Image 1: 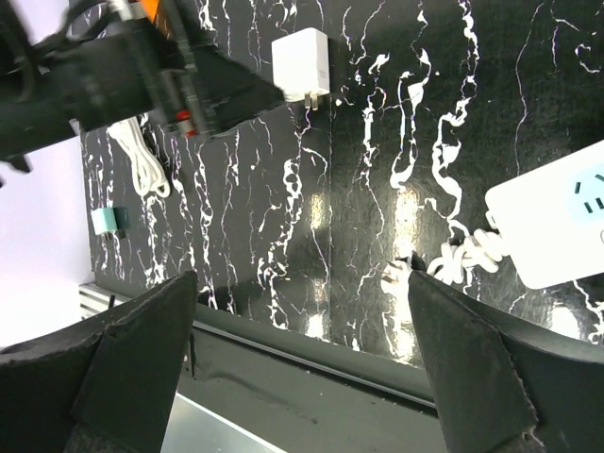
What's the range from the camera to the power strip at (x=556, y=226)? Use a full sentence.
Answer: Relative to the camera, the power strip at (x=556, y=226) sits at a depth of 24.8 centimetres.
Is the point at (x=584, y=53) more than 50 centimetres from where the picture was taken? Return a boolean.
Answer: False
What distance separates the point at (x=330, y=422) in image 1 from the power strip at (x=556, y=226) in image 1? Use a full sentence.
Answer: The actual distance between the point at (x=330, y=422) in image 1 and the power strip at (x=556, y=226) in image 1 is close to 31.3 centimetres.
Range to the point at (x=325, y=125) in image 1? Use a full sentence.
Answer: The point at (x=325, y=125) in image 1 lies at roughly 38.4 centimetres from the camera.
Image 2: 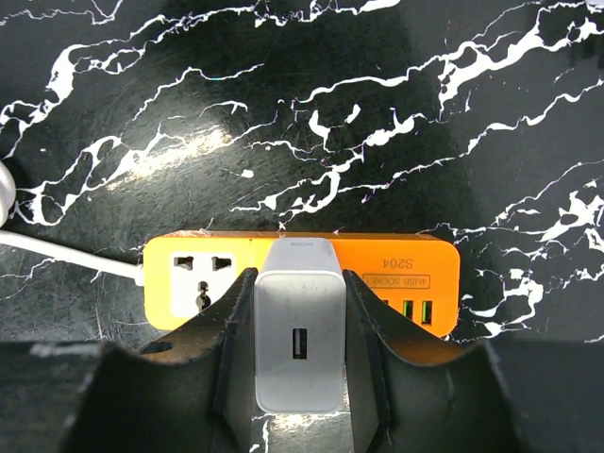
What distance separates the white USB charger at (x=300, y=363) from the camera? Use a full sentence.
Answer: The white USB charger at (x=300, y=363) sits 12.7 centimetres from the camera.
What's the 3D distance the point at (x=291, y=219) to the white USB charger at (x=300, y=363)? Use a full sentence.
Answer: The real-world distance between the point at (x=291, y=219) and the white USB charger at (x=300, y=363) is approximately 10.1 centimetres.
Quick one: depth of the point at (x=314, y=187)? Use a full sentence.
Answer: The point at (x=314, y=187) sits 21.1 centimetres from the camera.
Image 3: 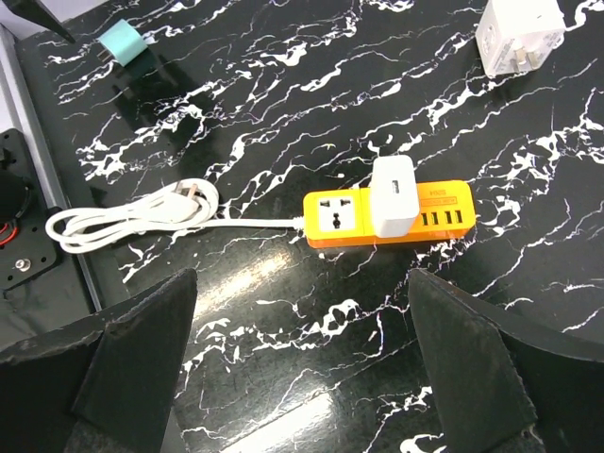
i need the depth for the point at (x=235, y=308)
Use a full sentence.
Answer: Seen from the camera, the point at (x=235, y=308) lies at a depth of 36.9 centimetres.
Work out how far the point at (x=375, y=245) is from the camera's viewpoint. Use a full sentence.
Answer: From where the picture was taken, the point at (x=375, y=245) is about 37.2 centimetres away.
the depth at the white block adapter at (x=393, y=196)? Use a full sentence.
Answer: The camera sees the white block adapter at (x=393, y=196) at a depth of 29.4 centimetres.
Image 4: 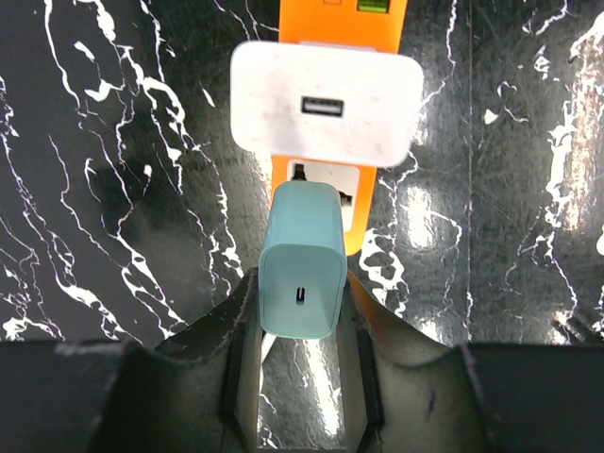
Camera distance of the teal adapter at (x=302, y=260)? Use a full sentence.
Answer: The estimated depth of the teal adapter at (x=302, y=260) from the camera is 11.1 centimetres.
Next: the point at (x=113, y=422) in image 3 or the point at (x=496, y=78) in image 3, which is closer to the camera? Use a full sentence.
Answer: For the point at (x=113, y=422) in image 3 versus the point at (x=496, y=78) in image 3, closer to the camera is the point at (x=113, y=422) in image 3.
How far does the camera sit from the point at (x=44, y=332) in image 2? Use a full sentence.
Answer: Looking through the camera, the point at (x=44, y=332) in image 2 is about 22.6 centimetres away.
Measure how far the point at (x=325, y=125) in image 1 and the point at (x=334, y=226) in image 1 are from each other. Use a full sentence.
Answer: The distance of the point at (x=325, y=125) in image 1 from the point at (x=334, y=226) in image 1 is about 10.6 centimetres.
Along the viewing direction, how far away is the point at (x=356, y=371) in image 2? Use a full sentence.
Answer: The range from the camera to the point at (x=356, y=371) in image 2 is 10.1 centimetres.
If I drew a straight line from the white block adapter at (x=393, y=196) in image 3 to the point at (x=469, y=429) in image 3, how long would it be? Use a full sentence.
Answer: The 3D distance between the white block adapter at (x=393, y=196) in image 3 and the point at (x=469, y=429) in image 3 comes to 21.6 centimetres.
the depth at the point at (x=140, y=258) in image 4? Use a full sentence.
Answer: The point at (x=140, y=258) in image 4 sits 24.8 centimetres from the camera.
